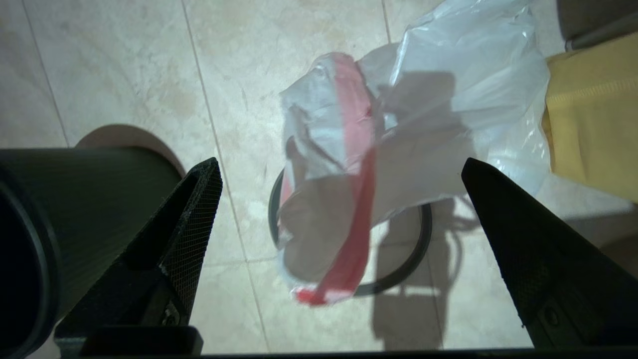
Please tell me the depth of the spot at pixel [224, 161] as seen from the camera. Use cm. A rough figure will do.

About 55 centimeters.

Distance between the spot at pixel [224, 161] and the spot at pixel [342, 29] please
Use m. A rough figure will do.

About 0.28 meters.

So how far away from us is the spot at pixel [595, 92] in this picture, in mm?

About 299 millimeters.

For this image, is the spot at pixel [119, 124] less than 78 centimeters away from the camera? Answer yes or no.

Yes.

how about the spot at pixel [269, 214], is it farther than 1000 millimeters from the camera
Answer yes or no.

No.

